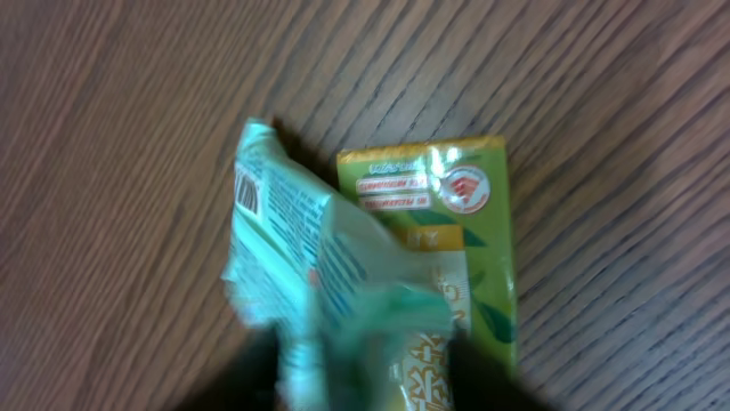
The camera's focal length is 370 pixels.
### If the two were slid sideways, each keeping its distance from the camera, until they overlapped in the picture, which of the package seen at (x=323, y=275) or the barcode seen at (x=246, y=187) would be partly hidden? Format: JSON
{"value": "the barcode"}

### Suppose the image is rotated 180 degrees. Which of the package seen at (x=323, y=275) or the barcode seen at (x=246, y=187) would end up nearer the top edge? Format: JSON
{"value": "the package"}

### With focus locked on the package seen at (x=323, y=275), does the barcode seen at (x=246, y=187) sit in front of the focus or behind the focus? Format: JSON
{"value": "behind the focus"}

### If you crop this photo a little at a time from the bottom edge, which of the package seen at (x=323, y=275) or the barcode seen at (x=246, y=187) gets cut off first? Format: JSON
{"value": "the package"}

